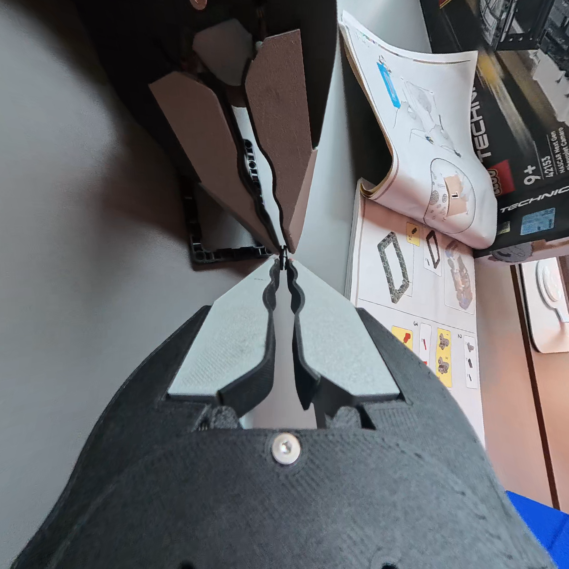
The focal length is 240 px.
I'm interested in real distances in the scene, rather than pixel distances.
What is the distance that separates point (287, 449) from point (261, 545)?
16mm

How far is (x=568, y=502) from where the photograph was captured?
332 millimetres

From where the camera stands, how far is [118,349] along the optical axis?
0.128 meters

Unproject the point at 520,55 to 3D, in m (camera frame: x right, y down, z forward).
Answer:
(0.264, -0.257, 0.268)

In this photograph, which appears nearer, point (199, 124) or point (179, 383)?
point (179, 383)

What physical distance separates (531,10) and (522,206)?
0.206m

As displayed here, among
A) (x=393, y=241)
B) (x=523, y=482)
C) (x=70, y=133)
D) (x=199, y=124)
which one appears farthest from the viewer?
(x=523, y=482)

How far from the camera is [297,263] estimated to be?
12.7cm

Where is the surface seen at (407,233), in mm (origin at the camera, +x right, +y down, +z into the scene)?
(128, -53, 248)

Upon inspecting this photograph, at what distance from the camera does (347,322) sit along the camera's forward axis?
88 millimetres

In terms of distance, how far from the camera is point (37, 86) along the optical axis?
130 mm

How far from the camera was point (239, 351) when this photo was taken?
0.077 m

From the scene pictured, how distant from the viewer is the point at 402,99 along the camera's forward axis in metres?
0.257

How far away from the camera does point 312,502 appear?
4.3cm

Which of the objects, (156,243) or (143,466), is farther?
(156,243)

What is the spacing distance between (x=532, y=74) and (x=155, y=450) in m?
0.453

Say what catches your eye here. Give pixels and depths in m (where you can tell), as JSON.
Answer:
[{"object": "pin", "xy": [283, 255]}, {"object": "black set box", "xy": [523, 138], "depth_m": 0.273}, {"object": "open instruction booklet", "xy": [409, 277], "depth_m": 0.238}]

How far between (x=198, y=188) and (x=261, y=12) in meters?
0.096
